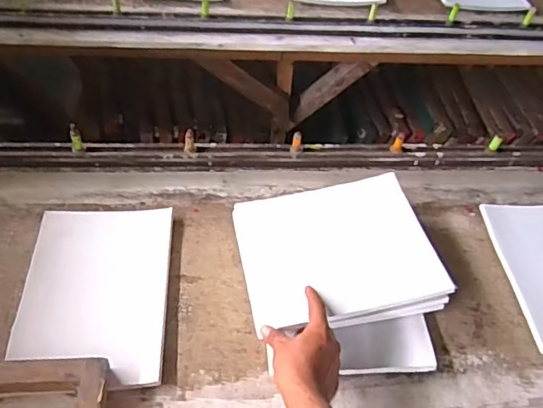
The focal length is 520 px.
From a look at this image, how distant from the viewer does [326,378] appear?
0.611 metres

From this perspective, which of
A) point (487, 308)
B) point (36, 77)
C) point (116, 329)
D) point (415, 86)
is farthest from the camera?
point (36, 77)

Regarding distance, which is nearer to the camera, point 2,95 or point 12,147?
point 12,147

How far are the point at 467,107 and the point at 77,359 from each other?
126.4cm

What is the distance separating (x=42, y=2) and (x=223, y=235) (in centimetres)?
66.2

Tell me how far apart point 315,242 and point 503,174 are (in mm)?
396

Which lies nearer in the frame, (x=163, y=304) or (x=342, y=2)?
(x=163, y=304)

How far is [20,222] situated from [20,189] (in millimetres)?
65

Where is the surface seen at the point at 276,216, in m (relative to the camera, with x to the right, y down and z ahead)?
(0.009, 0.019, 0.815)

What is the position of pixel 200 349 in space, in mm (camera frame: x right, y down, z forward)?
(-97, 197, 722)

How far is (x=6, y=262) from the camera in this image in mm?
759

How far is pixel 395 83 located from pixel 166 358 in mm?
1126

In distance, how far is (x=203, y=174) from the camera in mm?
890

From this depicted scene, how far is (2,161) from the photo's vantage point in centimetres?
83.8

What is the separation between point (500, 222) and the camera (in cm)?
86.0

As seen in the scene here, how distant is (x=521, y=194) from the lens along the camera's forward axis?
0.918 metres

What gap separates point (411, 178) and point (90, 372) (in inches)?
23.45

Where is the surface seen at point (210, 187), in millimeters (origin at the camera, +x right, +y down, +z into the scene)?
(-103, -29, 872)

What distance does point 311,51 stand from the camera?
1.126m

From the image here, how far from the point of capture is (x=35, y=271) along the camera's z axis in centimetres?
74.0

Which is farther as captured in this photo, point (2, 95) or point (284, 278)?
point (2, 95)

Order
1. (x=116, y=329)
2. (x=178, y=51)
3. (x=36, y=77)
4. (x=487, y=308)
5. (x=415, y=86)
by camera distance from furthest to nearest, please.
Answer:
(x=36, y=77) → (x=415, y=86) → (x=178, y=51) → (x=487, y=308) → (x=116, y=329)

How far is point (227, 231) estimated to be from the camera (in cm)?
83.2
